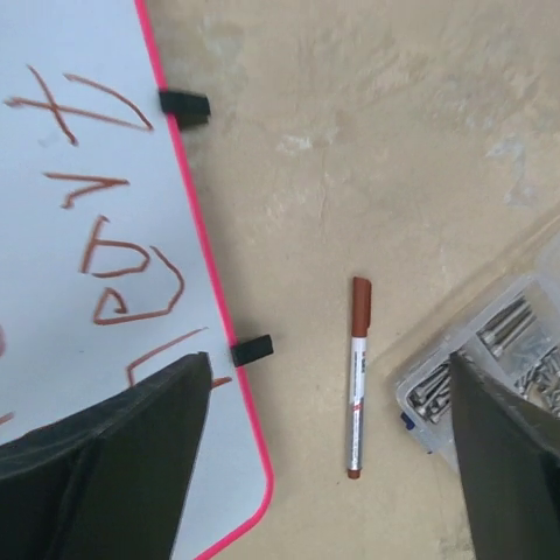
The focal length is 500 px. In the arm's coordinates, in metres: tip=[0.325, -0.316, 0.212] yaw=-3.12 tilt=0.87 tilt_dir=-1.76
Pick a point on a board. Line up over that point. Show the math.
Board: at (37, 288)
Where the gripper would land: (270, 321)
Error right in the image ≈ -0.115 m
Error up in the image ≈ 0.022 m
Image right, in the arm's axes = (cos(yaw), sin(yaw)) = (cos(-3.12), sin(-3.12)) = (-1.000, -0.022)
Image up, in the arm's axes = (-sin(yaw), cos(yaw)) = (0.022, -1.000)
Move = error right × image right + error up × image up = -0.115 × (-1.000, -0.022) + 0.022 × (0.022, -1.000) = (0.115, -0.019) m
Target = tip + move = (0.325, -0.316) + (0.115, -0.019) = (0.440, -0.335) m
Distance to move = √(0.115² + (-0.019)²) = 0.117 m
Lined up before moving (within 0.02 m)? 0.117 ≥ 0.02, so no
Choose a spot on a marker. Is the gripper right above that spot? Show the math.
Marker: at (361, 285)
Where the gripper would land: (270, 321)
Error right in the image ≈ 0.062 m
Error up in the image ≈ 0.025 m
Image right, in the arm's axes = (cos(yaw), sin(yaw)) = (cos(-3.12), sin(-3.12)) = (-1.000, -0.022)
Image up, in the arm's axes = (-sin(yaw), cos(yaw)) = (0.022, -1.000)
Move = error right × image right + error up × image up = 0.062 × (-1.000, -0.022) + 0.025 × (0.022, -1.000) = (-0.061, -0.026) m
Target = tip + move = (0.325, -0.316) + (-0.061, -0.026) = (0.264, -0.342) m
Distance to move = √((-0.061)² + (-0.026)²) = 0.066 m
Lined up (within 0.02 m)? 0.066 ≥ 0.02, so no
